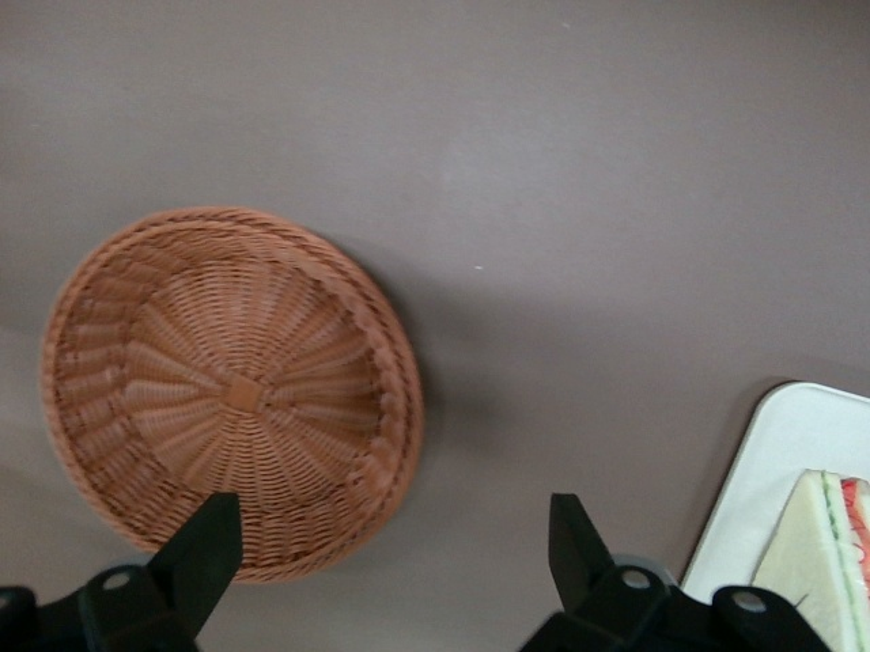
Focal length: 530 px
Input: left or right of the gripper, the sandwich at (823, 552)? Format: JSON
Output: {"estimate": "right"}
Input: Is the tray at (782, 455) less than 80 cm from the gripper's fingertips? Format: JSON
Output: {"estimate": true}
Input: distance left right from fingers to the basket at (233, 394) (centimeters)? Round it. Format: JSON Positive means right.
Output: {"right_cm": -15}
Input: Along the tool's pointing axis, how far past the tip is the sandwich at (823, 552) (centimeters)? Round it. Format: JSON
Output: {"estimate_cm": 20}
